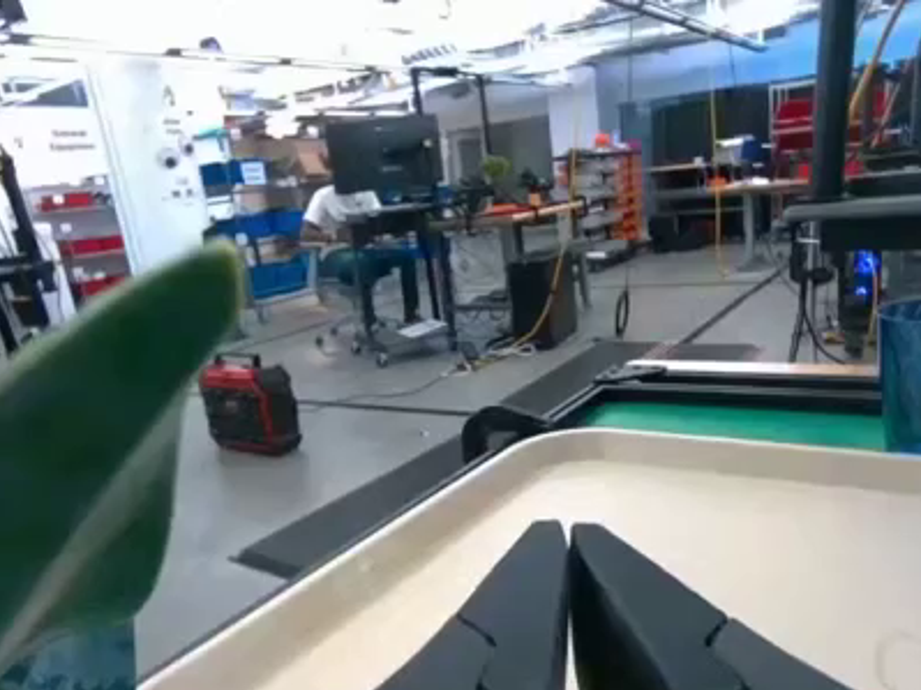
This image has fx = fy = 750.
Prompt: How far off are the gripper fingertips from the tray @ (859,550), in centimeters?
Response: Roughly 39.0 cm

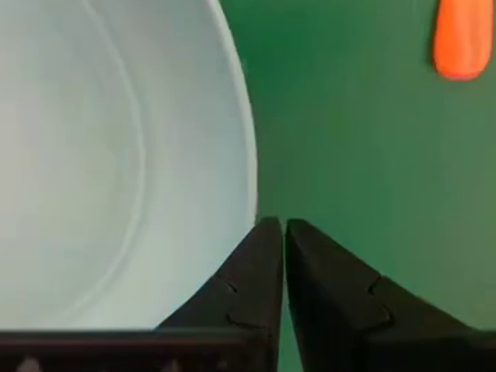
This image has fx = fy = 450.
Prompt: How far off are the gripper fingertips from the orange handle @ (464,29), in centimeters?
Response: Roughly 8.8 cm

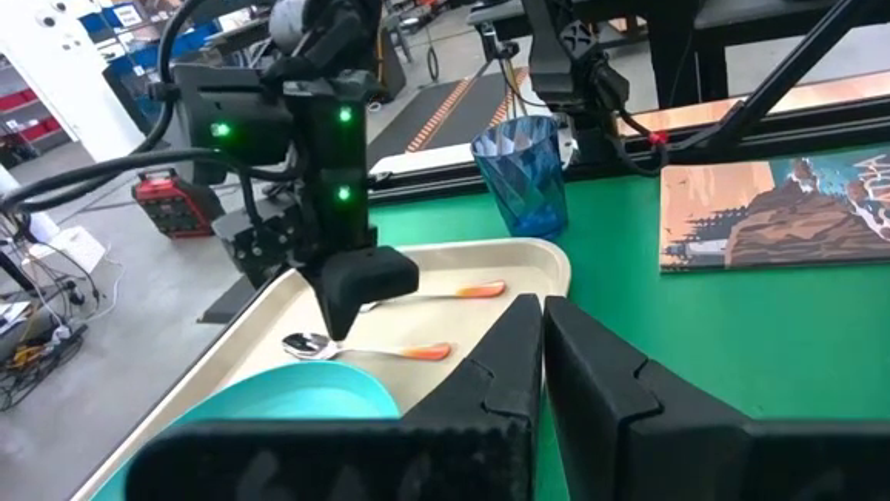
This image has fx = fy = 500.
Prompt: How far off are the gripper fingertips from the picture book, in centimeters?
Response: Roughly 42.5 cm

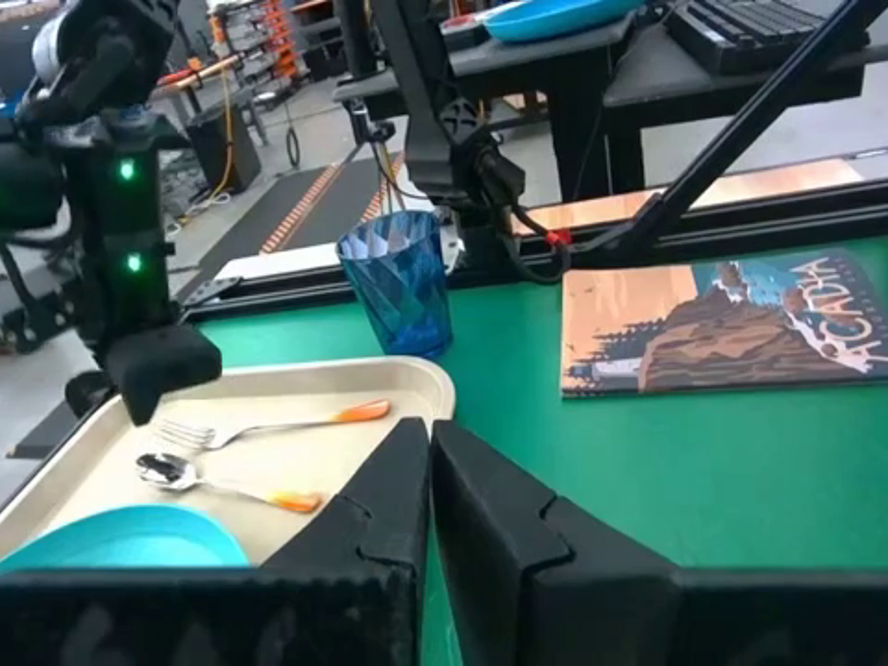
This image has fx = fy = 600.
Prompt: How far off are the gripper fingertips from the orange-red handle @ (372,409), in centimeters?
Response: Roughly 37.8 cm

